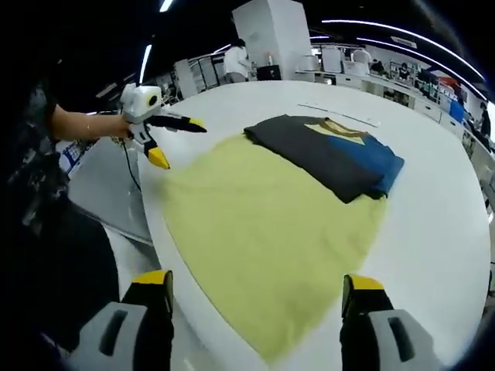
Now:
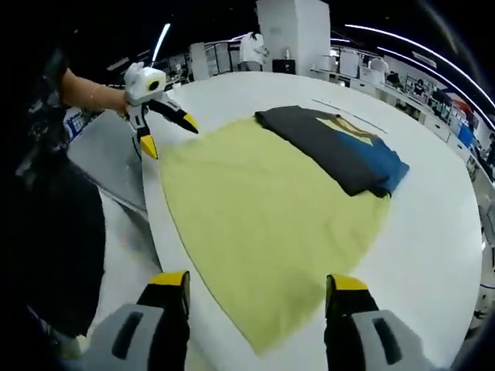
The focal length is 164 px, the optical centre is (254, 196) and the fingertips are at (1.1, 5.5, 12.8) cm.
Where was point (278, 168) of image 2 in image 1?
[271, 184]
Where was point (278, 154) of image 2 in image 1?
[270, 170]
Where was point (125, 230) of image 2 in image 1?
[134, 261]
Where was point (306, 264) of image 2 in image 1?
[307, 276]
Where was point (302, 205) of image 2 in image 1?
[298, 219]
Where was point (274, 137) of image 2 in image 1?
[265, 152]
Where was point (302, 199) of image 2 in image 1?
[298, 214]
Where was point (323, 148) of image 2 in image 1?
[314, 156]
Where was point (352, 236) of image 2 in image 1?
[350, 241]
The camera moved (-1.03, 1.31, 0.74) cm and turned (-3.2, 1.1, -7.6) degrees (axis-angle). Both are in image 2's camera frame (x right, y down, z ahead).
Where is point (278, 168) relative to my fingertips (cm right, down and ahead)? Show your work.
Same point in image 1: (271, 184)
Lens distortion: small
With the camera's turn undone = (271, 184) rotated by (3.2, -1.1, 7.6) degrees = (270, 177)
Parallax in y = 177 − 168 = 9 px, too small to triangulate
Estimated depth ≈ 23.2 cm
Right of the camera ≈ 3.4 cm
Down from the camera ≈ -4.2 cm
Offset = (right, down, depth) − fingertips = (3.4, -4.2, 23.2) − (1.1, 5.5, 12.8) = (2.3, -9.7, 10.4) cm
Between the fingers? no
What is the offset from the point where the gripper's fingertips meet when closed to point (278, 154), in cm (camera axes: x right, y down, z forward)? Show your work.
Same point in image 1: (270, 170)
Lens distortion: small
With the camera's turn undone = (270, 170) rotated by (3.2, -1.1, 7.6) degrees = (271, 163)
Parallax in y = 163 − 154 = 9 px, too small to triangulate
Estimated depth ≈ 25.2 cm
Right of the camera ≈ 3.9 cm
Down from the camera ≈ -6.7 cm
Offset = (right, down, depth) − fingertips = (3.9, -6.7, 25.2) − (1.1, 5.5, 12.8) = (2.8, -12.2, 12.4) cm
Between the fingers? no
